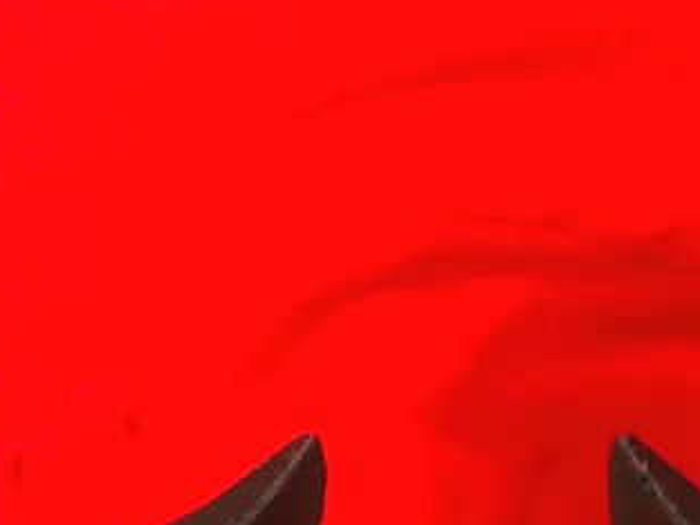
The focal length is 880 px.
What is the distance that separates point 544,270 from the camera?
186 mm

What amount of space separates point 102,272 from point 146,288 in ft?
0.040

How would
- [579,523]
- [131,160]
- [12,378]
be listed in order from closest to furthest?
[579,523] → [131,160] → [12,378]

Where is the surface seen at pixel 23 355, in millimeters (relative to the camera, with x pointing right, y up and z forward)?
(-85, -25, 243)

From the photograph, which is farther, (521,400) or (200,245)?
(200,245)

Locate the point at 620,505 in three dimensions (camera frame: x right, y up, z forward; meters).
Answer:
(0.041, -0.037, 0.129)

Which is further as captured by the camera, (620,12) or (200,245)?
(200,245)

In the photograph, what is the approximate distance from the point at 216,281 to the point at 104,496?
0.244ft

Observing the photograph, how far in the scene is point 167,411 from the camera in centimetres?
23.3

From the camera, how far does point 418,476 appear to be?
211 millimetres

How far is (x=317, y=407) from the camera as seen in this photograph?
0.715 ft

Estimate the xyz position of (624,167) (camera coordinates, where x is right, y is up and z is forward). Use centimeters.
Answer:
(5.6, 1.9, 17.5)

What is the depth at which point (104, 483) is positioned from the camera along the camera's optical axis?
0.246m

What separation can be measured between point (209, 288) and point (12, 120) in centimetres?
6.2

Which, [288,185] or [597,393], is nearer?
[597,393]

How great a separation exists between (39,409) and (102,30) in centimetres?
10.1

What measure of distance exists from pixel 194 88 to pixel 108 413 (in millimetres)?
89

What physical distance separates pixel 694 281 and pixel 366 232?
72mm

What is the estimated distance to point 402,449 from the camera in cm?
21.1

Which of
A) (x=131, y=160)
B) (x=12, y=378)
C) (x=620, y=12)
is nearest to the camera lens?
(x=620, y=12)

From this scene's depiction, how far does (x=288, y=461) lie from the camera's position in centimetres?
13.0

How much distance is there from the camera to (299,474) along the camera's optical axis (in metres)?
0.126

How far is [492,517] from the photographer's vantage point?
0.673 feet
